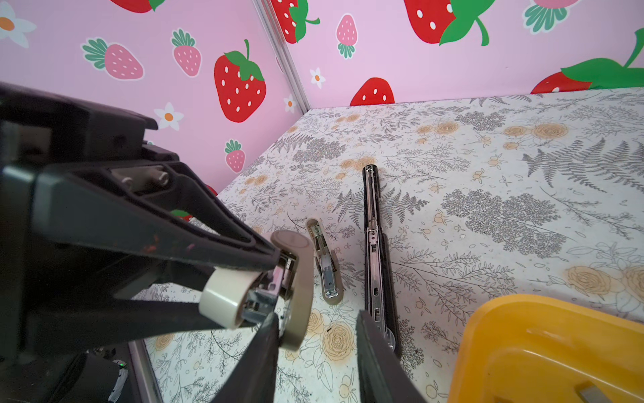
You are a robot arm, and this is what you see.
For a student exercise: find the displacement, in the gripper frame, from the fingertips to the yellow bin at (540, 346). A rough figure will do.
7 inches to the right, then 4 inches down, then 2 inches forward
